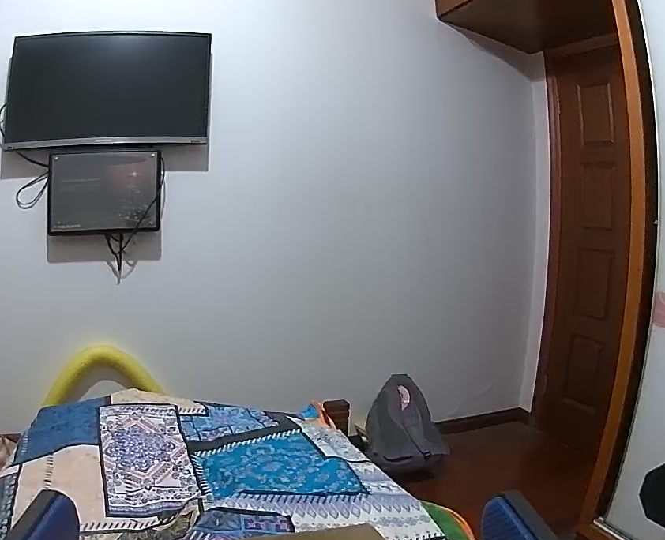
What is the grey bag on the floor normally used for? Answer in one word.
Carrying
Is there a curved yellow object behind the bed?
Yes, there is.
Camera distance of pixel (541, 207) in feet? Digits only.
8.0
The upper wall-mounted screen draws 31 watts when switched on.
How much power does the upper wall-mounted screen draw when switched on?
31 watts
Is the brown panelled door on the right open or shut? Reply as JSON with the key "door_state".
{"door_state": "shut"}
